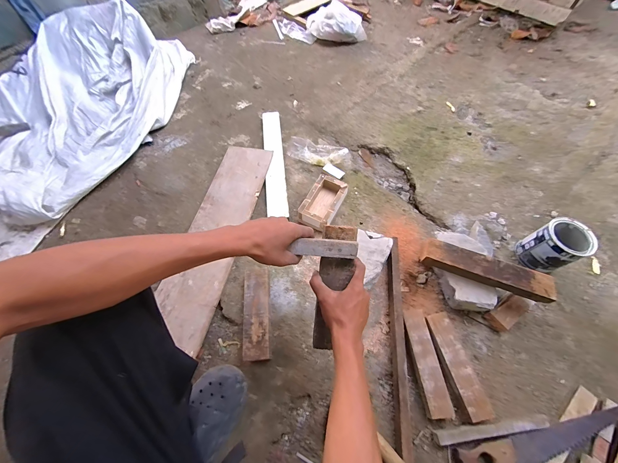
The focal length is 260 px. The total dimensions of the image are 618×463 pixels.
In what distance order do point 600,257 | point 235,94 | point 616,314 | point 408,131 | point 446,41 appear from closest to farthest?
1. point 616,314
2. point 600,257
3. point 408,131
4. point 235,94
5. point 446,41

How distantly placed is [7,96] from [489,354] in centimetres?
186.7

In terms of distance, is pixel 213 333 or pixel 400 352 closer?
pixel 400 352

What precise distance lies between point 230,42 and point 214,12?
269mm

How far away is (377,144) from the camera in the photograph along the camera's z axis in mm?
1006

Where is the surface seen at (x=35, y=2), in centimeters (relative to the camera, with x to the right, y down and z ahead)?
(-113.2, -95.0, 107.4)

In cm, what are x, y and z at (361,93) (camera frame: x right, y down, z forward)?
(23.1, -60.7, 114.1)

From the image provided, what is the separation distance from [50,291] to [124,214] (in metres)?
0.723

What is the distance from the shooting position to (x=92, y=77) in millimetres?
1056

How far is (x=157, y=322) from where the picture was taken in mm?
359

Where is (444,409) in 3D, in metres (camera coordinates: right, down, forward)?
(0.292, 0.383, 0.558)

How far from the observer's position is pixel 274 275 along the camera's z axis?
73.0 cm

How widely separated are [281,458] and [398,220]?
2.222 feet

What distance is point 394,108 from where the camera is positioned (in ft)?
3.573

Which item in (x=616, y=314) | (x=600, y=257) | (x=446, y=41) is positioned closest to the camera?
(x=616, y=314)

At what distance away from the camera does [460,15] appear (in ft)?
5.028

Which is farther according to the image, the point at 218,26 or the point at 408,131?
the point at 218,26

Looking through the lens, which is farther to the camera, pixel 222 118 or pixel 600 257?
pixel 222 118

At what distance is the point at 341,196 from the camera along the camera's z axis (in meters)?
0.801

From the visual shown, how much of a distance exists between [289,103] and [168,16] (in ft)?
2.999

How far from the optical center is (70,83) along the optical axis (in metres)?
1.056

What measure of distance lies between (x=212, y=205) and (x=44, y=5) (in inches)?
47.94

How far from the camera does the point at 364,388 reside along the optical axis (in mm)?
357
